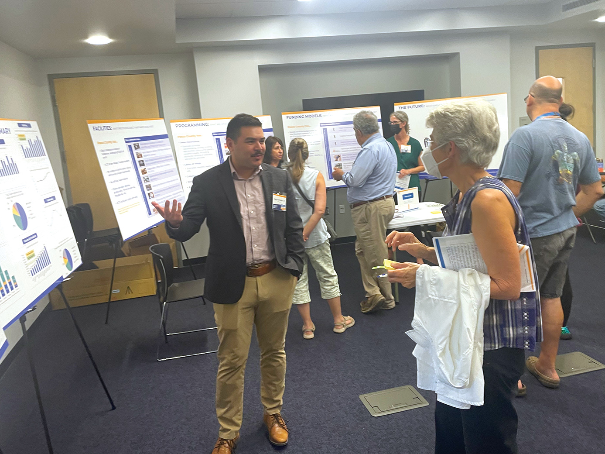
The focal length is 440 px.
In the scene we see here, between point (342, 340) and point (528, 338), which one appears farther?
point (342, 340)

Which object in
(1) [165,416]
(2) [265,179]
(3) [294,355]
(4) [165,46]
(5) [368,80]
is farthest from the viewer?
(5) [368,80]

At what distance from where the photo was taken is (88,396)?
2.80 m

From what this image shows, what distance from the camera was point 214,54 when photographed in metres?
5.35

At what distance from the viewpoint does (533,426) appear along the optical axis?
2.12 m

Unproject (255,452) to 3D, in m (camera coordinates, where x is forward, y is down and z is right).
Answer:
(2.10, 1.08, -0.23)

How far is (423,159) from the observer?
1.52m

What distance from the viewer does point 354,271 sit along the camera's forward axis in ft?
16.4

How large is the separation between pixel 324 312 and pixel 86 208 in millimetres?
3058

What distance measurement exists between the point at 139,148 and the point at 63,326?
72.1 inches

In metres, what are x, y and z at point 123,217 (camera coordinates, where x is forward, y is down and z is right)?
(3.26, -0.07, -1.33)

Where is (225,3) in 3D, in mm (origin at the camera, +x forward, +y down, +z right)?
(4537, -2318, -802)

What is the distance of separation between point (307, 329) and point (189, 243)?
291 centimetres

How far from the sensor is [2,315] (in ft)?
5.06

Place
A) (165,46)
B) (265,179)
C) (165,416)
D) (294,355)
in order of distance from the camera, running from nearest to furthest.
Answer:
(265,179) < (165,416) < (294,355) < (165,46)

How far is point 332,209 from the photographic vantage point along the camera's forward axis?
20.6 feet

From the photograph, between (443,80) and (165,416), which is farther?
(443,80)

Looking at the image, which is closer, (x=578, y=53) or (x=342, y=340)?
(x=342, y=340)

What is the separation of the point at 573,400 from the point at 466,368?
1519mm

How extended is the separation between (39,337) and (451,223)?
381cm

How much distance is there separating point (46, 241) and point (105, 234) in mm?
2929

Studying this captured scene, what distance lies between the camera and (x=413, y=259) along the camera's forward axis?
5204 millimetres

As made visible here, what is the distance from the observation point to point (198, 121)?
14.9 feet
